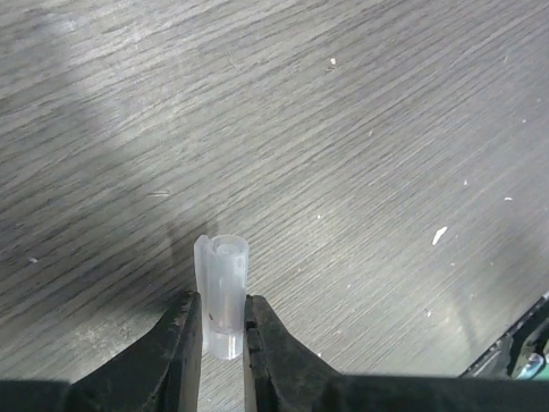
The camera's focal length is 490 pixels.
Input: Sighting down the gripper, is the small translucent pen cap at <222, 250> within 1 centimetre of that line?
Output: nope
